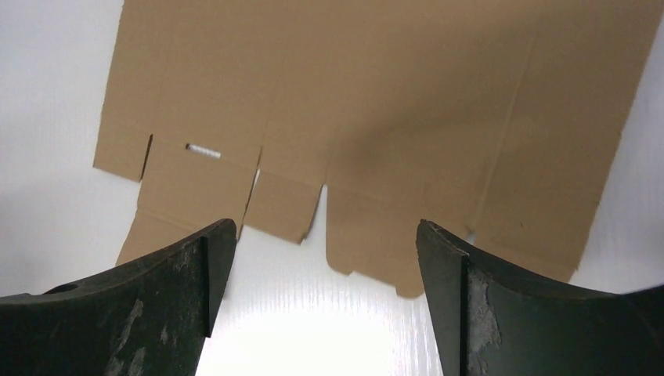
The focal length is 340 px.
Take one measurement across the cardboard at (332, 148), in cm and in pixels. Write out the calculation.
Actual span ≈ 34.5 cm
Endpoints: (97, 148), (615, 148)
Span in the image = 615 - 97 = 518 px
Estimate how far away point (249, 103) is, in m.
0.228
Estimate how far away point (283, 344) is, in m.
0.220
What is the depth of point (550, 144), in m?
0.176
